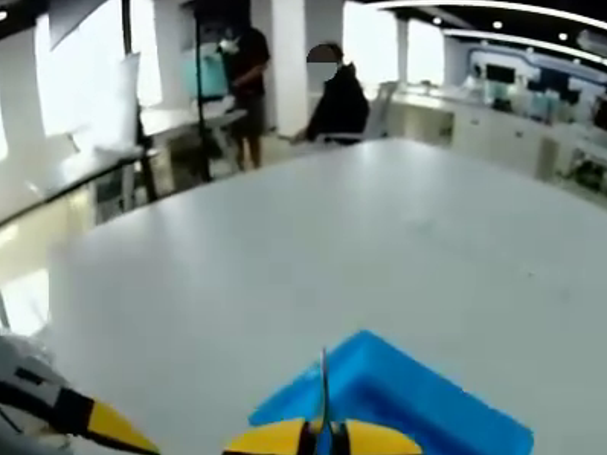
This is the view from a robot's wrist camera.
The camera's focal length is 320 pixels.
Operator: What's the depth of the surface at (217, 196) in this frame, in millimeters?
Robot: The surface at (217, 196) sits about 691 millimeters away.
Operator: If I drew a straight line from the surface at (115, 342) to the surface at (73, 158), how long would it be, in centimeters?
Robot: Close to 75.1 centimeters.
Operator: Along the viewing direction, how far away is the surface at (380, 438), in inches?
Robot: Somewhere near 3.1 inches.
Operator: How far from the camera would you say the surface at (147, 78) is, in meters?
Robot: Roughly 3.290 meters from the viewpoint.
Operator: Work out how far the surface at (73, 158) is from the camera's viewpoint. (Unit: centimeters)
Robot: The depth is 78.4 centimeters.
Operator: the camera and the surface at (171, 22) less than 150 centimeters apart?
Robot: No.
